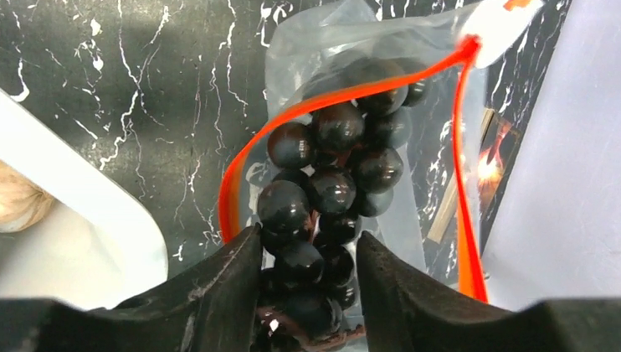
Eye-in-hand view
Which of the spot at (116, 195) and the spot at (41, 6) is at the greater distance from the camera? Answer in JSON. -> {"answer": "spot at (41, 6)"}
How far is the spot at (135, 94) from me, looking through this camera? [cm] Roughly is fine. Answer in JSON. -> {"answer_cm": 26}
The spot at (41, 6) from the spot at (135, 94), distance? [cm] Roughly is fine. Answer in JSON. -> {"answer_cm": 7}
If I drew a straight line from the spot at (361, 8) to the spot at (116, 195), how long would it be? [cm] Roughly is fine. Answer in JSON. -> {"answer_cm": 28}
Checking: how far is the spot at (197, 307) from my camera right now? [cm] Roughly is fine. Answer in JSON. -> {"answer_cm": 7}
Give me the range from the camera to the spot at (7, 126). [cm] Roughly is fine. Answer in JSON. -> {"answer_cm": 11}
